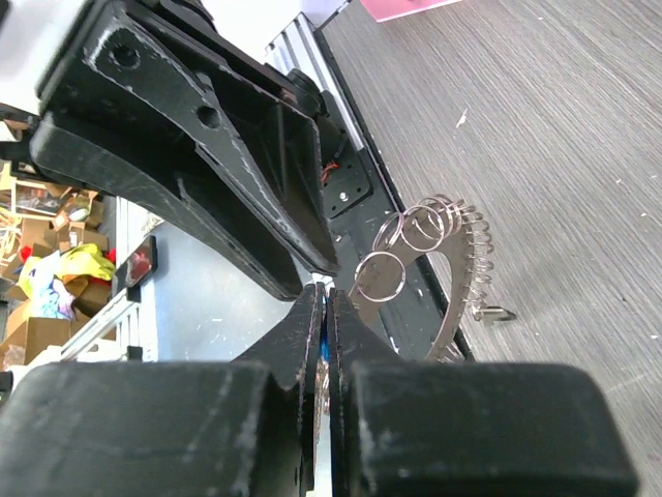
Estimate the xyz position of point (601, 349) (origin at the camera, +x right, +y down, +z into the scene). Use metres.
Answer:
(0.206, 0.078, 0.307)

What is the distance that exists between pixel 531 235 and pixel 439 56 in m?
0.256

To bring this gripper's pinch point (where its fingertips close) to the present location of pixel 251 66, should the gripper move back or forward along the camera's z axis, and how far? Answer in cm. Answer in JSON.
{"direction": "forward", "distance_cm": 3.3}

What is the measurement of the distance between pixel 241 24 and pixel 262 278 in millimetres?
657

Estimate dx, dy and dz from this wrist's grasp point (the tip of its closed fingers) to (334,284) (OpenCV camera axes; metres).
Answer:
(0.005, 0.024, 0.328)

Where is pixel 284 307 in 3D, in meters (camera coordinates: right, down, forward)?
(-0.060, 0.075, 0.517)

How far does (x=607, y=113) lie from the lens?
0.352 m

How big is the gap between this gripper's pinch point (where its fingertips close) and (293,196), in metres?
0.053

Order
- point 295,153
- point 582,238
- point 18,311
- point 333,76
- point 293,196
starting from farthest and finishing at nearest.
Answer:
1. point 18,311
2. point 333,76
3. point 582,238
4. point 295,153
5. point 293,196

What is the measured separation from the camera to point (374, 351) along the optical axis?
0.086 metres

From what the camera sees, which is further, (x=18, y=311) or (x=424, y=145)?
(x=18, y=311)

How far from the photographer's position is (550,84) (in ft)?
1.282

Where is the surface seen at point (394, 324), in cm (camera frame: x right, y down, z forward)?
(6.4, 7.9, 41.9)

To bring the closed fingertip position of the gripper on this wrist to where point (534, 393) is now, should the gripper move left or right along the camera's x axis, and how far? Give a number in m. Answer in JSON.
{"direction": "right", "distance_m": 0.019}

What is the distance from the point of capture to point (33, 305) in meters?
2.364

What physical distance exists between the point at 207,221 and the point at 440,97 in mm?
378

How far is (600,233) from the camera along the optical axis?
1.081 feet

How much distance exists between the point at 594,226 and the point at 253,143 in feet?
0.976

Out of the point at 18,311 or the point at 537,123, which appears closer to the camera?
the point at 537,123

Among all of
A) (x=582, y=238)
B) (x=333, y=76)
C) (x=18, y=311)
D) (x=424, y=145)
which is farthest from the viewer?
(x=18, y=311)

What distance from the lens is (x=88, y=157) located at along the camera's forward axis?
156mm

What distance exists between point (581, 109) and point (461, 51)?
16.2 centimetres

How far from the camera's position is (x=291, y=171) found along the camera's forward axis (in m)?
0.190

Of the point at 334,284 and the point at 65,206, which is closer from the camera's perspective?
the point at 334,284

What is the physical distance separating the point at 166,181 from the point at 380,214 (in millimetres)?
326

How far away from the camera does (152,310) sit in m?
0.706

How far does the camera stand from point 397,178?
46.9 cm
